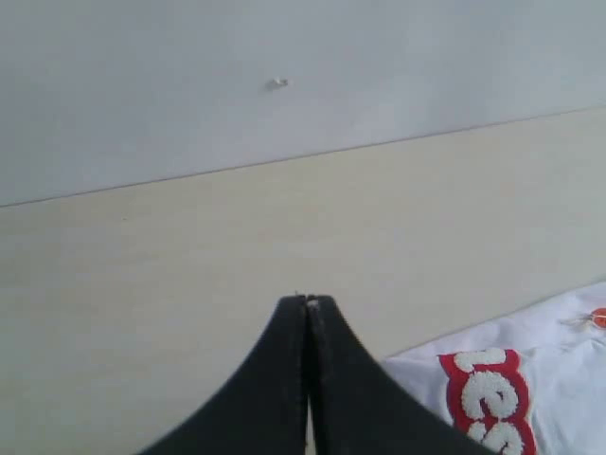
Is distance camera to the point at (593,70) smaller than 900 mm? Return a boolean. True
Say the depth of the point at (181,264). 500 mm
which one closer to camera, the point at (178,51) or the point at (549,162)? The point at (178,51)
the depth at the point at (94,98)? 439 mm
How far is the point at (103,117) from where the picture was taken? 460 mm
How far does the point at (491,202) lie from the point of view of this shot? 549 mm
